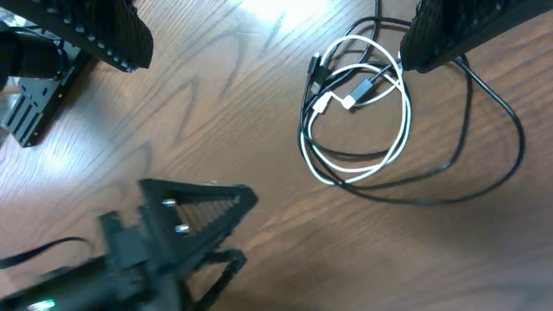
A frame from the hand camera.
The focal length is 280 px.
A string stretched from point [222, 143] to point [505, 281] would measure 0.401 metres.
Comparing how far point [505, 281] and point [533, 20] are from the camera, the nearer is point [533, 20].
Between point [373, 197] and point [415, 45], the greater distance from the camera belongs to point [373, 197].
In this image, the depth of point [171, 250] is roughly 0.154 metres.
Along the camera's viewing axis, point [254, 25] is 0.367 metres out.
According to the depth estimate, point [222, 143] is 0.417 metres from the camera.
